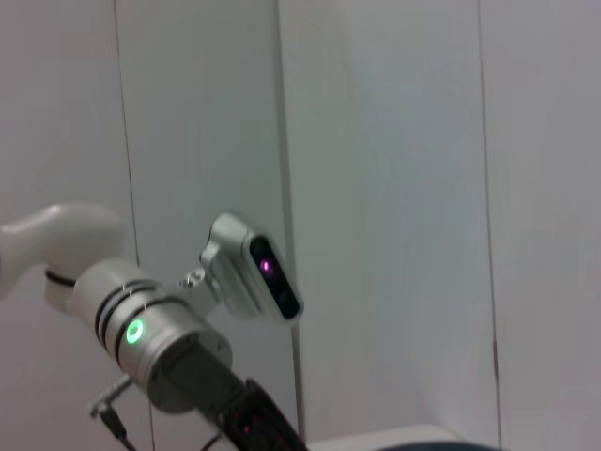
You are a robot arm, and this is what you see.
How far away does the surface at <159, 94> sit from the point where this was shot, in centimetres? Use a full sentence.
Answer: Seen from the camera, the surface at <159, 94> lies at a depth of 122.4 cm.
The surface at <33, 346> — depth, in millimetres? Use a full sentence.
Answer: The surface at <33, 346> is at a depth of 1238 mm.
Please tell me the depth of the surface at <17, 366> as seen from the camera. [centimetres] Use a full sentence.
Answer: The camera is separated from the surface at <17, 366> by 123.8 cm.
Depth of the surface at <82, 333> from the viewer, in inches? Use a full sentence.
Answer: From where the picture was taken, the surface at <82, 333> is about 49.1 in away.
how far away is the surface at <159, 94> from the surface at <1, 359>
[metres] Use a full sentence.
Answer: The straight-line distance between the surface at <1, 359> and the surface at <159, 94> is 0.661 m.
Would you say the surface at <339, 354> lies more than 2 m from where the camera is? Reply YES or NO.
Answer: NO
